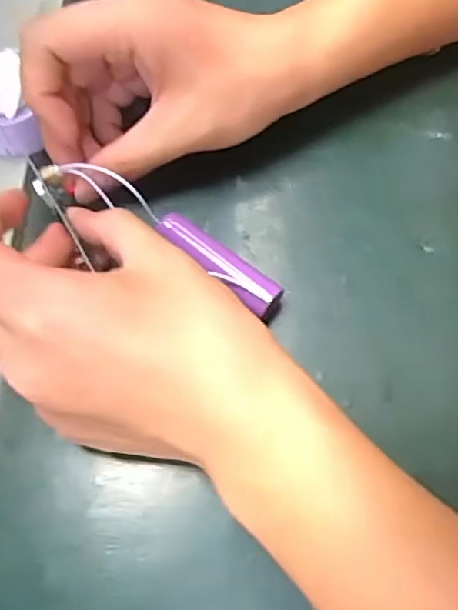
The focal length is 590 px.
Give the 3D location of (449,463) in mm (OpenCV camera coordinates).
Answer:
(93, 67, 252)

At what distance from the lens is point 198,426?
209 millimetres

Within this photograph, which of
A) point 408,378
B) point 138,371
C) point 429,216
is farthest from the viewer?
point 429,216

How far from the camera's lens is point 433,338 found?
0.896ft

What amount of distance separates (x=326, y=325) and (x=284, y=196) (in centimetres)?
7.1

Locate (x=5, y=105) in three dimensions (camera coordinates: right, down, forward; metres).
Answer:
(-0.106, -0.095, 0.280)

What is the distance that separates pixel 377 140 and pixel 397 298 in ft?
0.297

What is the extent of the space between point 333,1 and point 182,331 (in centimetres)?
19.1

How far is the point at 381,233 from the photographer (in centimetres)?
29.0

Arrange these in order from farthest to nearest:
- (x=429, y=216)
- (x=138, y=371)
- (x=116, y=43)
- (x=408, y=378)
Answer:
1. (x=429, y=216)
2. (x=408, y=378)
3. (x=116, y=43)
4. (x=138, y=371)

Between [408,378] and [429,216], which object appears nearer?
[408,378]

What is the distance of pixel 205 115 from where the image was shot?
0.868ft

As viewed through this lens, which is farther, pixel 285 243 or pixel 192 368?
pixel 285 243

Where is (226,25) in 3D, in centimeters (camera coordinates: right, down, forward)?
(-0.1, -12.6, 25.9)

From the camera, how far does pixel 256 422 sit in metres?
0.202

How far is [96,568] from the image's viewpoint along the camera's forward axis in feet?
0.786

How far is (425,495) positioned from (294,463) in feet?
0.166

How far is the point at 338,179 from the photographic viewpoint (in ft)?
0.989

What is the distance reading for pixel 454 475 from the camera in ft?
0.818

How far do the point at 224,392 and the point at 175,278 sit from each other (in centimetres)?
4.7

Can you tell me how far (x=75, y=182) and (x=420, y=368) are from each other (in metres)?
0.181

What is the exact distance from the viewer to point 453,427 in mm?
258

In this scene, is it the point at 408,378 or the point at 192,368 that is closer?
the point at 192,368
